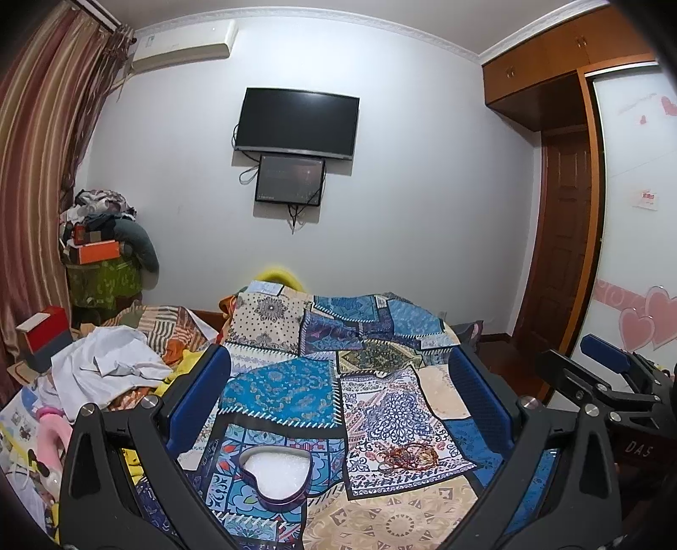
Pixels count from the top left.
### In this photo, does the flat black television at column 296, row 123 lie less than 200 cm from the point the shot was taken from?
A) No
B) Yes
B) Yes

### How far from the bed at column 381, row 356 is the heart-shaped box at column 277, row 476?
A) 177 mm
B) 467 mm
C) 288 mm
B) 467 mm

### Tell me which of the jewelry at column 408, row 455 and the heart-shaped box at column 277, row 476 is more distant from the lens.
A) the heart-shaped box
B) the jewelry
B) the jewelry

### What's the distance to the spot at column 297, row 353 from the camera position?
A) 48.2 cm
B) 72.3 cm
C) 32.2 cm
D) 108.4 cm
B) 72.3 cm

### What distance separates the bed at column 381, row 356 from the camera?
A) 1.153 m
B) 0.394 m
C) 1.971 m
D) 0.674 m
D) 0.674 m

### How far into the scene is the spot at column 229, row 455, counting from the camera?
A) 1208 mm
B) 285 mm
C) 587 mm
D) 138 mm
B) 285 mm

